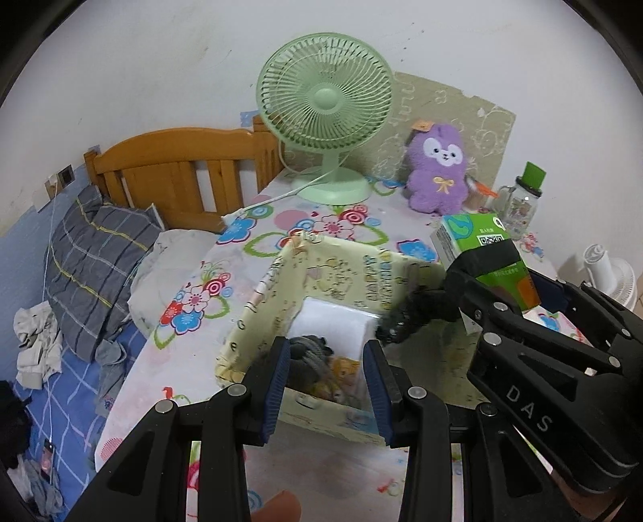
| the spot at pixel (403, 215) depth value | 46.2 centimeters. |
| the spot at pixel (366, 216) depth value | 44.6 centimeters. |
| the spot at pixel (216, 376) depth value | 13.3 centimeters. |
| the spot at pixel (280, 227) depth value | 40.8 centimeters. |
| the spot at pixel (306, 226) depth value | 41.3 centimeters. |
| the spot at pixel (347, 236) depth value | 39.9 centimeters. |
